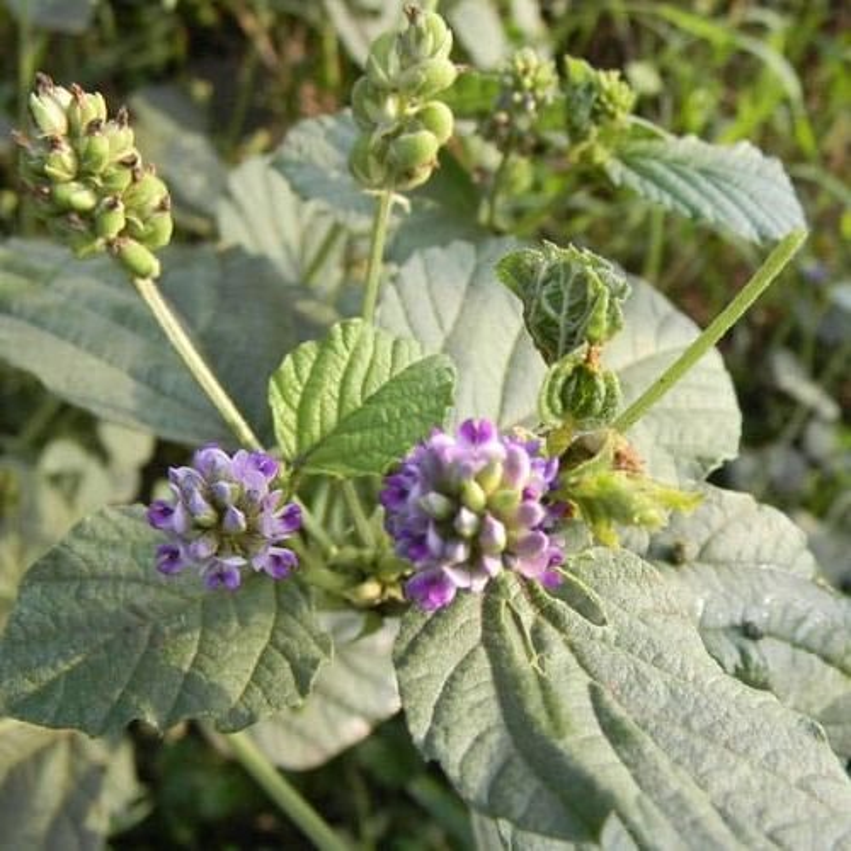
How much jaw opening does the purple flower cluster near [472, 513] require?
0.015 m
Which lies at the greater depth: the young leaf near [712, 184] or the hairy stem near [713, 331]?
The young leaf
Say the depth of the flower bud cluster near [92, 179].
0.191 m
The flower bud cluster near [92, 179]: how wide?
0.011 m
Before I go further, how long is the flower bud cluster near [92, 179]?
0.021 m
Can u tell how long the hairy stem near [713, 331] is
0.023 m
